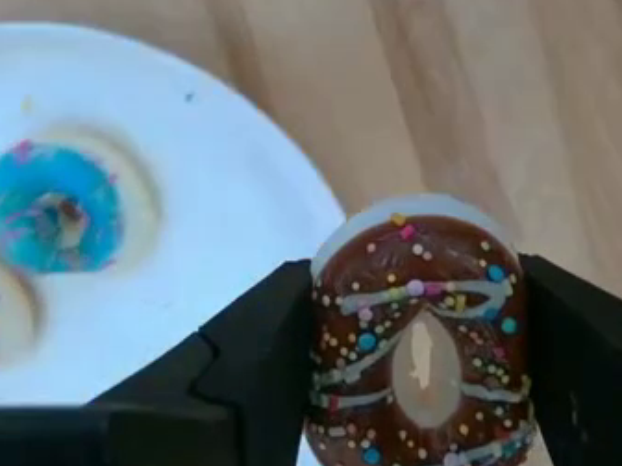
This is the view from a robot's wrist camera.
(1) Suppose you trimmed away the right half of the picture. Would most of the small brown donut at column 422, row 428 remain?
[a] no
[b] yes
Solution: [a]
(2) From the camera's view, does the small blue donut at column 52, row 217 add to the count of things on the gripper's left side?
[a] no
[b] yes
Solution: [b]
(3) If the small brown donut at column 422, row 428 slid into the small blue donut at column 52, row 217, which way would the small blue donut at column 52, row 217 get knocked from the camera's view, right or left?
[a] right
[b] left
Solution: [b]
